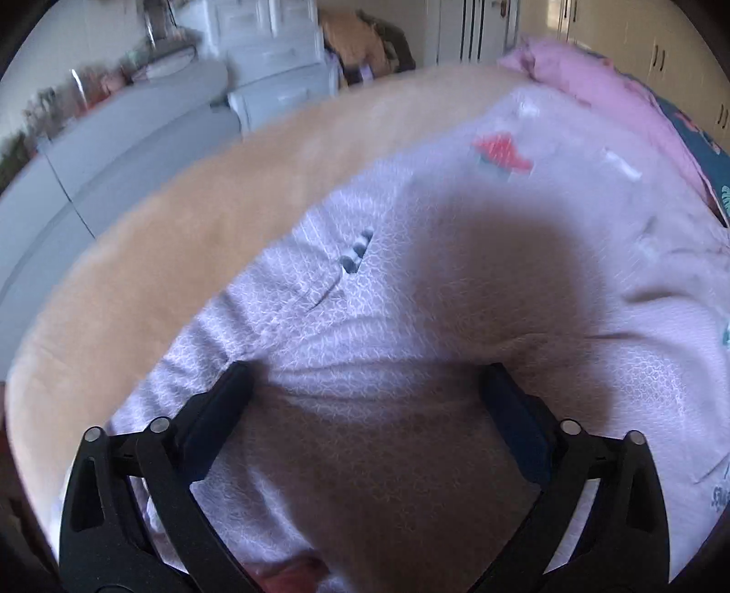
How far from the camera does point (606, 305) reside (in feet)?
0.319

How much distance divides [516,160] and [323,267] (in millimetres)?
172

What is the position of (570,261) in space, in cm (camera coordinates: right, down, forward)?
(11.0, -1.6, 12.0)

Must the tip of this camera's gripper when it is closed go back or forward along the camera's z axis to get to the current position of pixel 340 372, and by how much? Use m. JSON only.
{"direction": "back", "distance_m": 0.042}

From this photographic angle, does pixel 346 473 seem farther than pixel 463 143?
No

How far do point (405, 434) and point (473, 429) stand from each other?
0.024m

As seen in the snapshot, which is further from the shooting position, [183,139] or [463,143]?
[183,139]

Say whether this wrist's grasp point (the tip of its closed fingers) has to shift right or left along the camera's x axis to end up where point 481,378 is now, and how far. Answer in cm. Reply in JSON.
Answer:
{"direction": "right", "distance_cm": 4.1}

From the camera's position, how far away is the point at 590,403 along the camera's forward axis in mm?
78

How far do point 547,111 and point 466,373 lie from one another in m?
0.401

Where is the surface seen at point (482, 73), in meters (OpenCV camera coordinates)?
(0.304, -0.559, 0.513)

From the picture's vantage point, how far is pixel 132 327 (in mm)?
119

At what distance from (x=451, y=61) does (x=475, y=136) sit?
307.0 cm

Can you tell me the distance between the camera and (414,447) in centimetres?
7.8

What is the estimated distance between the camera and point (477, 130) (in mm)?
201

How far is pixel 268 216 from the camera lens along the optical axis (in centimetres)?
16.0

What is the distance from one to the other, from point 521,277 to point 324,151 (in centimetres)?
17.4

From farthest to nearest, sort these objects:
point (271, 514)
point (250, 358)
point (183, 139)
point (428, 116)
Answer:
point (183, 139), point (428, 116), point (250, 358), point (271, 514)

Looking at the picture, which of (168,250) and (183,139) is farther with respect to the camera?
(183,139)

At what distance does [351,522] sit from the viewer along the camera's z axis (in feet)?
0.208

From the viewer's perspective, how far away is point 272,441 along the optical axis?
0.253 ft

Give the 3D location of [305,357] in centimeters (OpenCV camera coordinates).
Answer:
(-2.0, 2.3, 9.2)

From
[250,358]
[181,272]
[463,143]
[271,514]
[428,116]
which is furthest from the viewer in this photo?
[428,116]

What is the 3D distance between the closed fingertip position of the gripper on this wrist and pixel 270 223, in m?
0.096

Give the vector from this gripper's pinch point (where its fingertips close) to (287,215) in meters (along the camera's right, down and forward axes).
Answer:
(-0.045, -0.079, 0.027)

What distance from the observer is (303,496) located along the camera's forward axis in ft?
0.219

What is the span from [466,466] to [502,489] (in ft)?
0.054
